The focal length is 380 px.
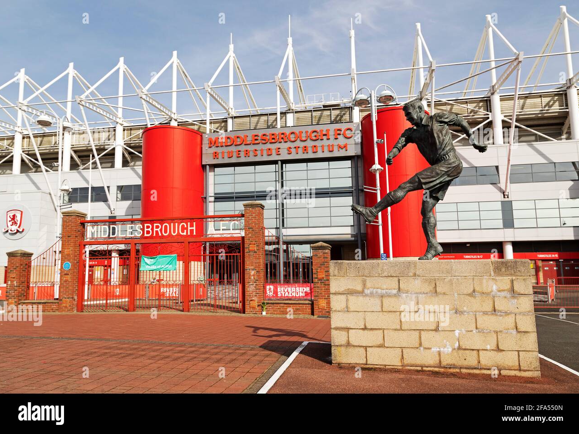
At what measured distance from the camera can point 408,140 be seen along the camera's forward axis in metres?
6.57

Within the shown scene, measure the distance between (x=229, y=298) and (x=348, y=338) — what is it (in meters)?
10.9

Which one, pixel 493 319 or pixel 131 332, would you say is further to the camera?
pixel 131 332

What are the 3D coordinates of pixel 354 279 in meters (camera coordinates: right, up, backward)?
(1.00, -0.97, -5.94)

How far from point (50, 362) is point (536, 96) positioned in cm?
3735

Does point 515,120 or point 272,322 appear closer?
point 272,322

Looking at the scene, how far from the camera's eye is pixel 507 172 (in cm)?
2677

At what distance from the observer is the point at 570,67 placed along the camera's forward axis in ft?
98.1

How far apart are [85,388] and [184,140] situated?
2622cm

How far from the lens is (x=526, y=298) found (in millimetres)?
5405

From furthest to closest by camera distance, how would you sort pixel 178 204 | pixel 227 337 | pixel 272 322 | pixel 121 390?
pixel 178 204 → pixel 272 322 → pixel 227 337 → pixel 121 390

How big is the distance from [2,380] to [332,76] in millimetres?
26818

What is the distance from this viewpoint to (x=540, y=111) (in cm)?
3121

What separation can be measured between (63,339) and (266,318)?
6.01 m

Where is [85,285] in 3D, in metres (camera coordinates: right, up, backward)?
(-8.81, -2.95, -16.59)

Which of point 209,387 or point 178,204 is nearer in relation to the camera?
point 209,387

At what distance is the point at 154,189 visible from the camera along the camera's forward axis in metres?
27.9

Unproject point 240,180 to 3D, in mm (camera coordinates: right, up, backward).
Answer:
(-3928, 2965, -30761)

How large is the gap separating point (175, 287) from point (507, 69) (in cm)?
2499

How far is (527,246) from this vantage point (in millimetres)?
29541

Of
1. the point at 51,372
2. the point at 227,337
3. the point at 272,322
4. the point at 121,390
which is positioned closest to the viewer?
the point at 121,390

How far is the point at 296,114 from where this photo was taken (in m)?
34.3

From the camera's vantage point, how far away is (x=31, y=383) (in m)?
5.01
